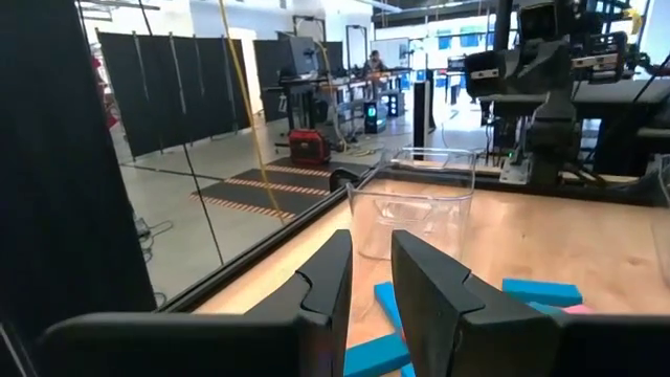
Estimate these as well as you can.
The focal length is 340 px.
What is the distance between the camera and pixel (631,221)?
1. 339 mm 2. 537 mm
Answer: 2.
I'm trying to figure out if pixel (38,312) or pixel (603,173) is closer to the camera. Which?
1. pixel (603,173) 2. pixel (38,312)
Answer: 1.
How much deeper does pixel (358,98) sit in the image than pixel (180,300)?
1. 2788 mm 2. 6781 mm 3. 4348 mm 4. 1787 mm
Answer: 3.
How much distance separates the camera from pixel (429,257)?
1. 566 mm 2. 83 mm 3. 157 mm 4. 299 mm
Answer: 2.
Give me the direct distance from pixel (40,181) to pixel (603,173).
1. 1659 mm 2. 3553 mm
Answer: 1.
Give an estimate of the distance between pixel (429,257) and pixel (38,312).
1. 5318 mm 2. 1422 mm 3. 736 mm 4. 2750 mm
Answer: 2.
